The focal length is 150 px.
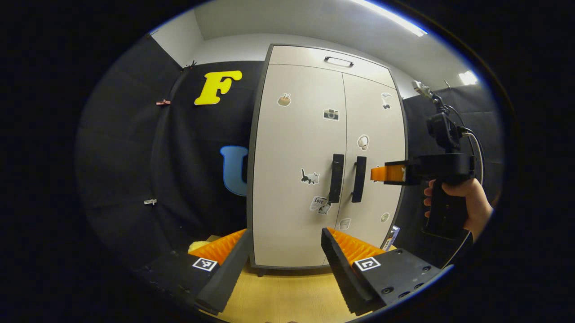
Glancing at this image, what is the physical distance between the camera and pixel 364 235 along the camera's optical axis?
1.284ft

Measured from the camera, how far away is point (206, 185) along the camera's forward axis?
719mm

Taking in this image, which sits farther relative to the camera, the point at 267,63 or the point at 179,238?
the point at 179,238

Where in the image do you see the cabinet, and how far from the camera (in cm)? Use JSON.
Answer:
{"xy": [309, 134], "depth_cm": 37.5}

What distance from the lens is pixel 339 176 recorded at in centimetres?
34.8

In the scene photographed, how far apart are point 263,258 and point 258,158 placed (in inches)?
15.16

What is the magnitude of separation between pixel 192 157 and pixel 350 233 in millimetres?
866

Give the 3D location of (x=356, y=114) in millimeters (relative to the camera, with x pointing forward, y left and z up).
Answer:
(376, -211, 169)

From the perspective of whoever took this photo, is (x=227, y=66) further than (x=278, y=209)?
Yes

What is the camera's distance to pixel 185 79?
647 mm

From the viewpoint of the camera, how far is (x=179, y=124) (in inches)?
26.13

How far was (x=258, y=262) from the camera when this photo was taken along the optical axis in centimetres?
38.8

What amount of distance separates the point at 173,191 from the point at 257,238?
0.68 m

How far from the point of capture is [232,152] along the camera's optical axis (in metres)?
0.72

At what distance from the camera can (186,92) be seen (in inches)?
25.94

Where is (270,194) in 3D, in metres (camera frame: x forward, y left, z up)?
(0.377, 0.043, -0.093)

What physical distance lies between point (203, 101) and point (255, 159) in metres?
0.66
